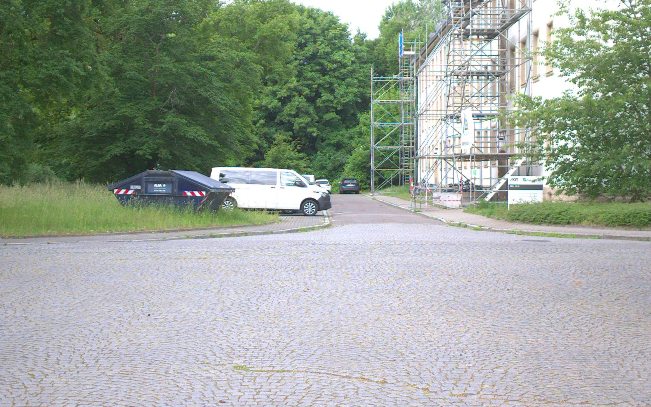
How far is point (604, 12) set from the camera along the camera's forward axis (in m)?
41.6

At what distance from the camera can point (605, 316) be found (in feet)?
41.9

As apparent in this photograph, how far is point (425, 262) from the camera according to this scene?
66.3ft

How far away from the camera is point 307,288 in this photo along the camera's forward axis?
15.7 meters

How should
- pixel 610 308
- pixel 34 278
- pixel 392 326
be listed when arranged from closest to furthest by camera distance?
pixel 392 326 < pixel 610 308 < pixel 34 278

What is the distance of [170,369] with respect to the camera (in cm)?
917

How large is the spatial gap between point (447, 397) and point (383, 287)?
7.73 m

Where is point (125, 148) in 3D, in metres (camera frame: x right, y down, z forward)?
(-10.68, -2.76, 62.79)

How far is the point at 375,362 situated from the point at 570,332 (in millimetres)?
2860

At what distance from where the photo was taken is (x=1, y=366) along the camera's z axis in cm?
933

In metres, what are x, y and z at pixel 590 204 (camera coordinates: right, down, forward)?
(8.21, 0.15, 35.73)

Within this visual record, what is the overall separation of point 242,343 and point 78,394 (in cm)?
265

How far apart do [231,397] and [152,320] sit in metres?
4.44

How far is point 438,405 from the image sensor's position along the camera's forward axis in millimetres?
7679

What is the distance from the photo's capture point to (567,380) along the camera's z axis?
8.76 metres

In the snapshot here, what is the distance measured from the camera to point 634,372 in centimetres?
930

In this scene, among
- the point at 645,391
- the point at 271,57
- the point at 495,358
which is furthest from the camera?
the point at 271,57

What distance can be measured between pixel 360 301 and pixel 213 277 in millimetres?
3749

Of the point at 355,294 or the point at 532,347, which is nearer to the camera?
the point at 532,347

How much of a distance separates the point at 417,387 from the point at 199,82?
55.7 metres

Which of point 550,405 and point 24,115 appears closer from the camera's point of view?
point 550,405

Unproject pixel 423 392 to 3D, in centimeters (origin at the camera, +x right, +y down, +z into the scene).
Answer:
(71, 136, 825)

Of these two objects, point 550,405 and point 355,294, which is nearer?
point 550,405
